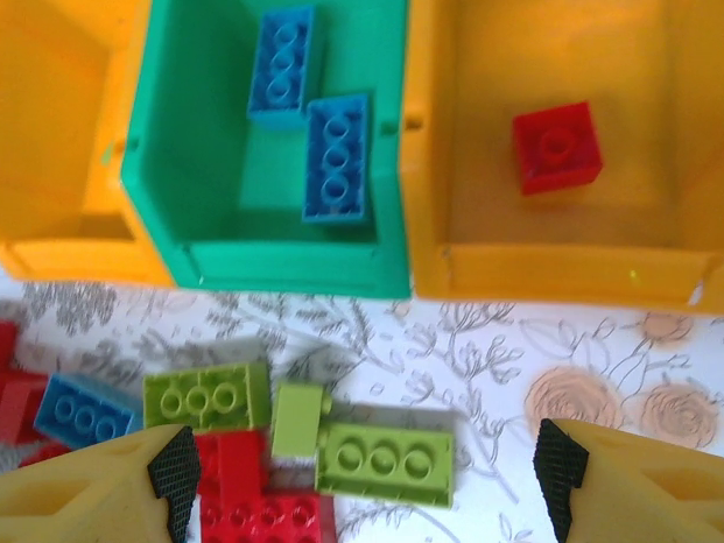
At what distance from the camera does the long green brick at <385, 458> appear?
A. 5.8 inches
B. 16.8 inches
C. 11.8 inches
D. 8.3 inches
D.

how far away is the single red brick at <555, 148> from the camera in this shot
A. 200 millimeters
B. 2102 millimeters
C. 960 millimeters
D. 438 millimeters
A.

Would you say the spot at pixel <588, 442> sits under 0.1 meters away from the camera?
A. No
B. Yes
B.

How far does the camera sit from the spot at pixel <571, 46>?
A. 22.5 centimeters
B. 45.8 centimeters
A.

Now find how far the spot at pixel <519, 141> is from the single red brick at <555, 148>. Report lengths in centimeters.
1.6 centimeters

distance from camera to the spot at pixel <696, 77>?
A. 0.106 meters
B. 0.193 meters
B.

